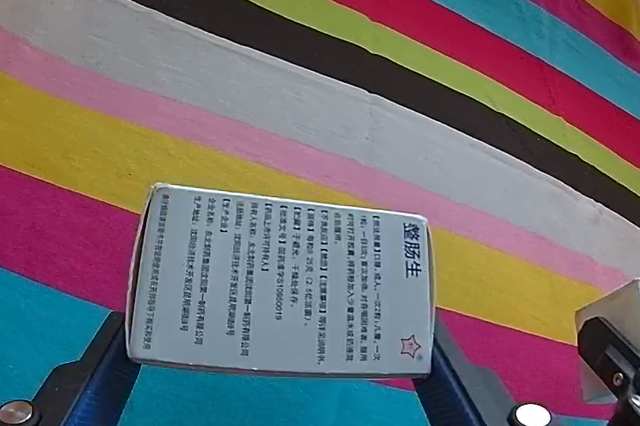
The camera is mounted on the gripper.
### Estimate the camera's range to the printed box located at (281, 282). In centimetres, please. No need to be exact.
9cm

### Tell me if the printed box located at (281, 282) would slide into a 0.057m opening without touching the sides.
Yes

